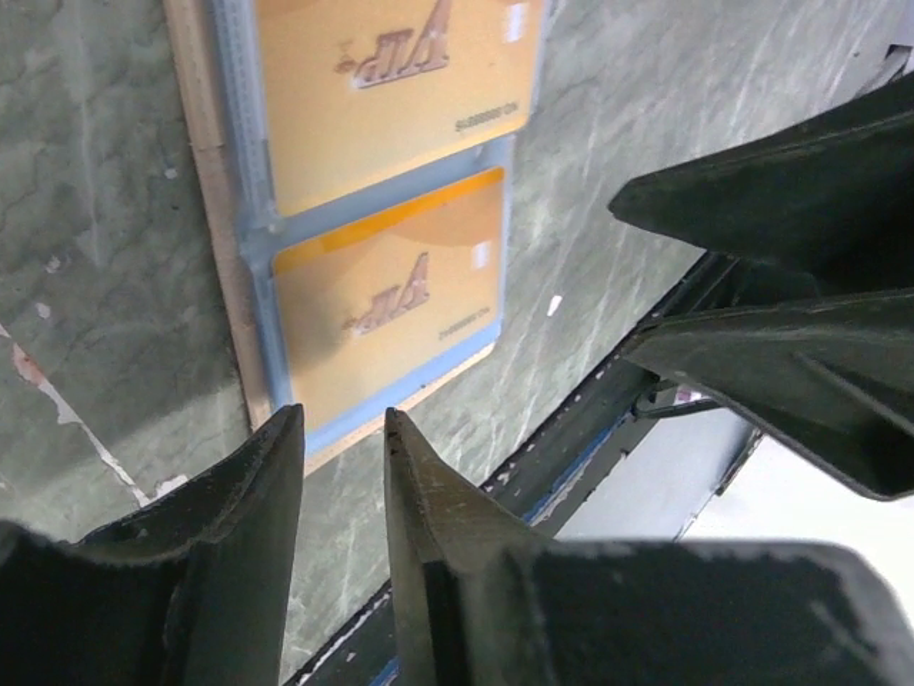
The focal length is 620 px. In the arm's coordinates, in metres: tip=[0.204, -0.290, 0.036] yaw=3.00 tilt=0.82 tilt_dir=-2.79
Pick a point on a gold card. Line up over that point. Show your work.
Gold card: pixel (402, 77)
Going straight down, the gripper lands at: (297, 387)
Error right in the picture ≈ 0.027 m
Error up in the picture ≈ 0.074 m
Picture right, in the arm's axes = (cos(yaw), sin(yaw)) = (cos(3.00), sin(3.00)) = (-0.990, 0.141)
Picture up, in the arm's axes = (-sin(yaw), cos(yaw)) = (-0.141, -0.990)
Move = error right × picture right + error up × picture up = 0.027 × (-0.990, 0.141) + 0.074 × (-0.141, -0.990) = (-0.037, -0.069) m
Target = tip + move = (0.204, -0.290) + (-0.037, -0.069) = (0.167, -0.359) m
Length of the move = √((-0.037)² + (-0.069)²) = 0.078 m
Lined up before moving (within 0.02 m)? 0.078 ≥ 0.02, so no
